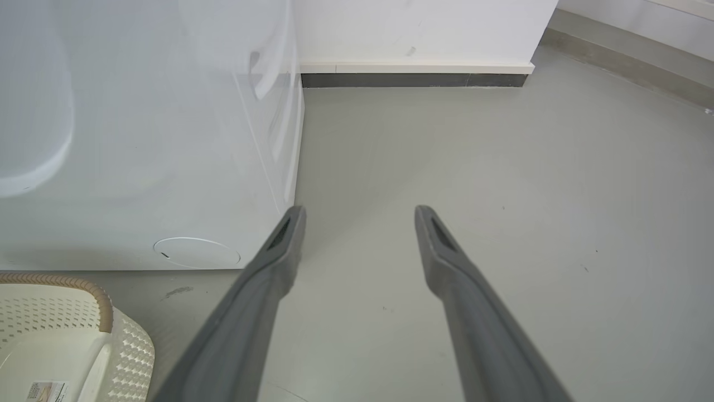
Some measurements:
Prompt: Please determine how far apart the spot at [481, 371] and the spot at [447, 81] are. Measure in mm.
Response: Best guess: 916 mm.

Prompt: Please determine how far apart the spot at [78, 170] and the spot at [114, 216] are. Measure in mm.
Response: Best guess: 83 mm.

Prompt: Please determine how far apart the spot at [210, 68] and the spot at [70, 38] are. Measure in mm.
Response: Best guess: 84 mm.

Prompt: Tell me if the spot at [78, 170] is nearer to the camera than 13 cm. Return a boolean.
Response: False

